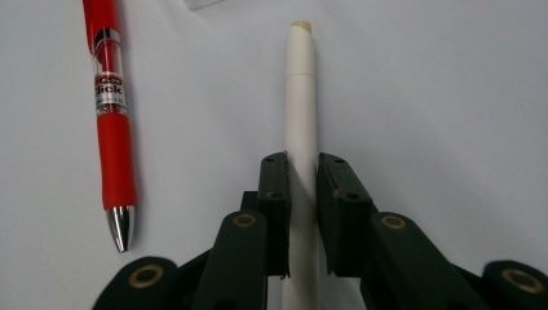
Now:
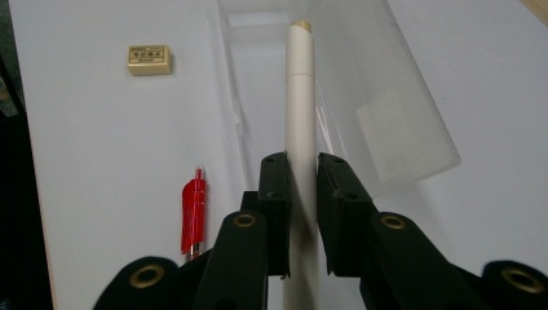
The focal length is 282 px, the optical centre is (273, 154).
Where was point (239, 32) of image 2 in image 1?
out of view
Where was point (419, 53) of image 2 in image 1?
out of view
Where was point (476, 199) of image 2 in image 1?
out of view
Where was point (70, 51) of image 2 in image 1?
out of view
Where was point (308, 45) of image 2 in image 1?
moved
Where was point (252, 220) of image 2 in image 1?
on the gripper
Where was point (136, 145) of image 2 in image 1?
out of view
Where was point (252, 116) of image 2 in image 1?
out of view
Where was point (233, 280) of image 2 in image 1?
on the gripper
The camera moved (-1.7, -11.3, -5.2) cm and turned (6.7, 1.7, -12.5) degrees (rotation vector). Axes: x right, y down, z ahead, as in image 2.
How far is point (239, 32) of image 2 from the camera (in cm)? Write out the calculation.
In image 1: out of view, so can't triangulate
Depth by eye ≈ 26.7 cm
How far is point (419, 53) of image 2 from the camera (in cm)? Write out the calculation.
In image 1: out of view, so can't triangulate
Depth by eye ≈ 27.7 cm
